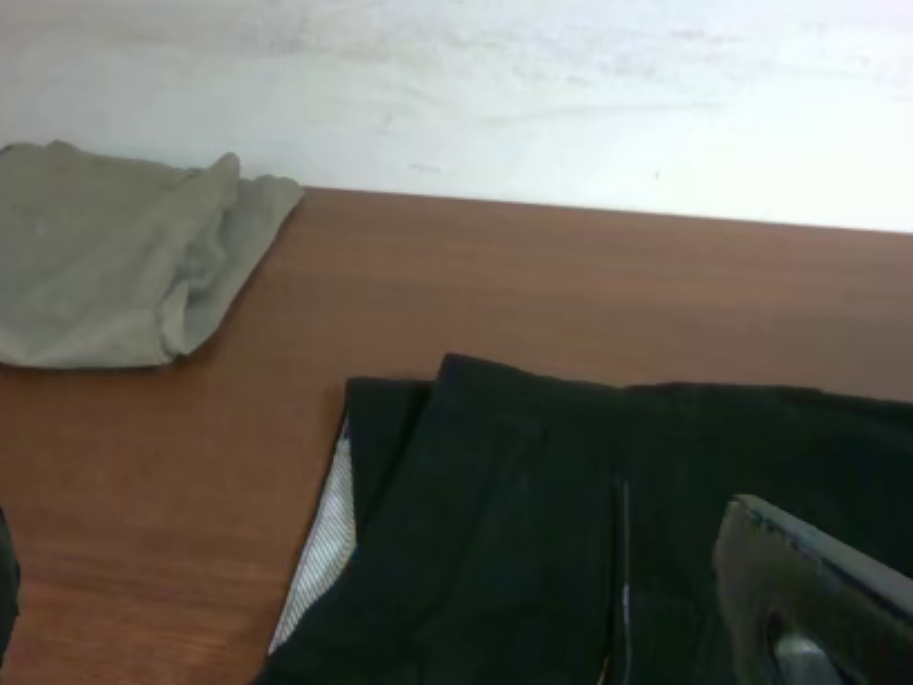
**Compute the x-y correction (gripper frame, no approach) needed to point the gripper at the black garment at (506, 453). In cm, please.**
Move the gripper 6.5 cm right and 15.7 cm down.

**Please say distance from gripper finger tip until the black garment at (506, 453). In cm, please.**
Something like 27.0 cm.

